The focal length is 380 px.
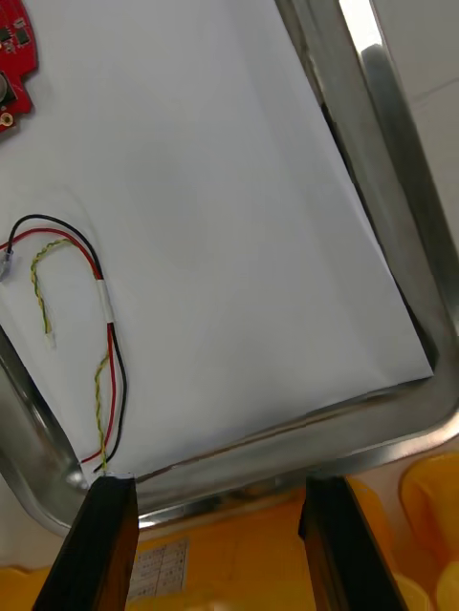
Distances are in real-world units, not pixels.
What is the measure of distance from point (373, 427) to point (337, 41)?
0.17 meters

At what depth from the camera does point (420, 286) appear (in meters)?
0.17

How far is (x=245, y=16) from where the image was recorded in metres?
0.17

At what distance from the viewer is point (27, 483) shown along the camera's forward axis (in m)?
0.21

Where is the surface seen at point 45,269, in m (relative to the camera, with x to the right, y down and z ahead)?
(-0.098, -0.020, 0.210)

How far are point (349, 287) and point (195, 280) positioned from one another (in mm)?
79

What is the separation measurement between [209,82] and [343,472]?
0.20 metres

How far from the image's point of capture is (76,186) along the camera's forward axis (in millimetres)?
196

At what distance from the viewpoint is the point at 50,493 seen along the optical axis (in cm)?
22.1

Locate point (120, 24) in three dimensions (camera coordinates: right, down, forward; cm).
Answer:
(-4.7, -13.2, 17.5)

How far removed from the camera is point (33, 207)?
0.20 metres

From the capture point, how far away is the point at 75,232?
0.653 feet

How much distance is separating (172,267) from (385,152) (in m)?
0.11

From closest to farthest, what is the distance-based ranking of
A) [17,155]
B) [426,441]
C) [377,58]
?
1. [377,58]
2. [426,441]
3. [17,155]

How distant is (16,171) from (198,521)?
233mm

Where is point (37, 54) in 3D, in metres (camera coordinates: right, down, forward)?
(-0.090, -0.123, 0.183)

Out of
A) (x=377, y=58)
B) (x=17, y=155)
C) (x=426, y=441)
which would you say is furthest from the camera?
(x=17, y=155)

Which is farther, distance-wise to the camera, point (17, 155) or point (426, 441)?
point (17, 155)

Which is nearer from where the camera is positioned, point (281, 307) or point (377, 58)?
point (377, 58)

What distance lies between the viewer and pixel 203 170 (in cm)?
18.7

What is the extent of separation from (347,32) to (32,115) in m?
0.15

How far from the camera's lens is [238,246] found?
0.635ft

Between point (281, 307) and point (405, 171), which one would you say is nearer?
point (405, 171)
